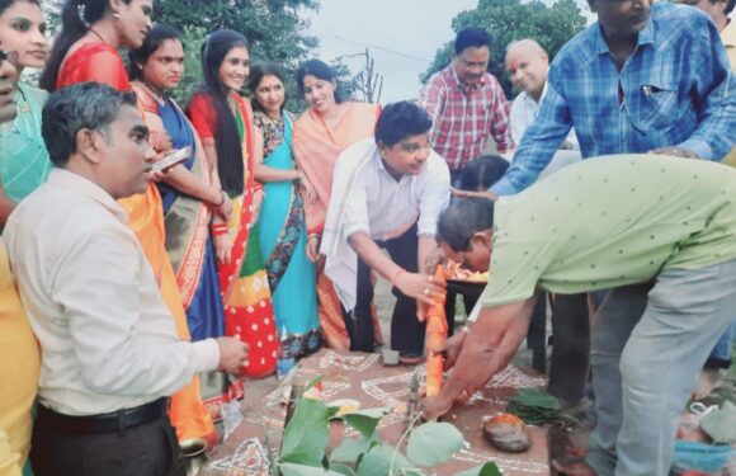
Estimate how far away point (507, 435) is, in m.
2.430
